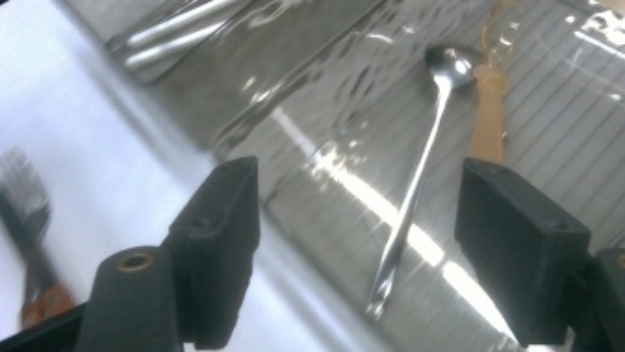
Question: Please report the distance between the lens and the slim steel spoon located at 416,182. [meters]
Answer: 0.231 meters.

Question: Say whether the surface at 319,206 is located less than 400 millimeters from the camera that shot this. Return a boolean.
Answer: True

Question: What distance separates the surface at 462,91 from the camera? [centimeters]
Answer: 25.0 centimeters.

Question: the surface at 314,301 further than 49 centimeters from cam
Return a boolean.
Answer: False

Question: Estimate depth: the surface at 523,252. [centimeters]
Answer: Close to 7.4 centimeters.

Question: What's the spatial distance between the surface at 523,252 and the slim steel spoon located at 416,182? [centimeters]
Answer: Roughly 16.0 centimeters.

